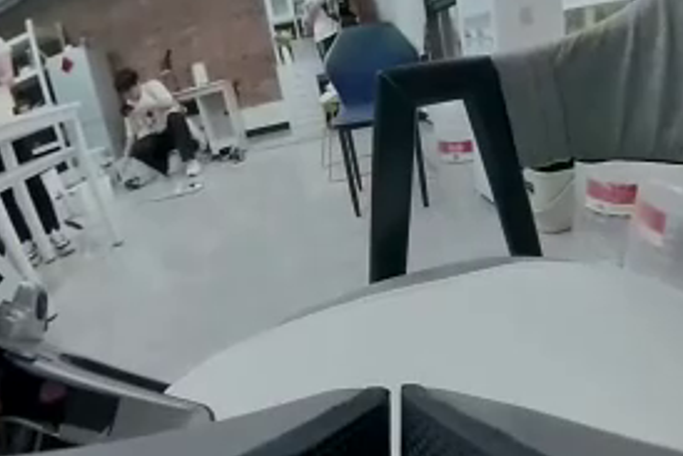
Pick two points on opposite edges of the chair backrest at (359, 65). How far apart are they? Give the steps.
Real size ~ 42.9 cm
Opposite edges: (335, 88), (396, 30)
Size in the image = sqrt((396 - 335)**2 + (88 - 30)**2) = 84 px
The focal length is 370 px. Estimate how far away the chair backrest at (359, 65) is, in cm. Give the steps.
Depth = focal length * real size / size in the image = 370 * 42.9 / 84 = 189.0 cm
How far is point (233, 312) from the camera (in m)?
1.179
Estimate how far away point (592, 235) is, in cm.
109.5
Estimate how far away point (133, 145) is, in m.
2.973
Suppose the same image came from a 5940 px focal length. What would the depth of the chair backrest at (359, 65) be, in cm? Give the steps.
Depth = focal length * real size / size in the image = 5940 * 42.9 / 84 = 3033.6 cm
